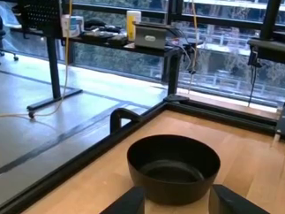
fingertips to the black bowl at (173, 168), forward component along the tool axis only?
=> Around 40.7 cm to go.
